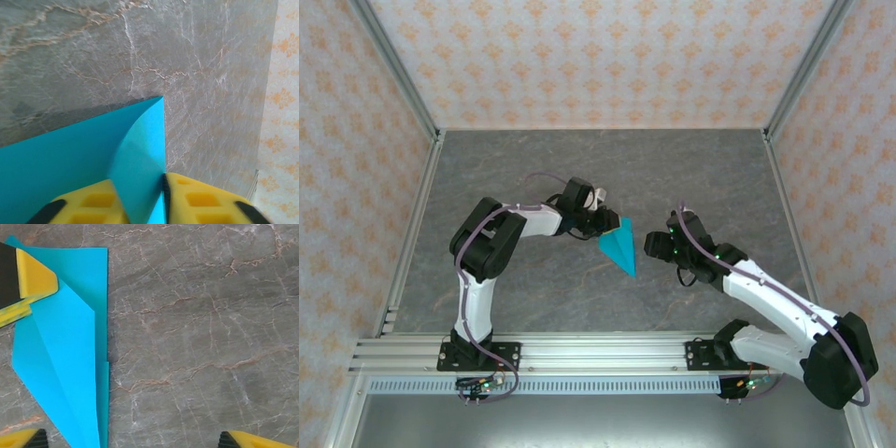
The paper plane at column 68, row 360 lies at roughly 21.3 centimetres from the camera.
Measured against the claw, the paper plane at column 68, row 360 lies left.
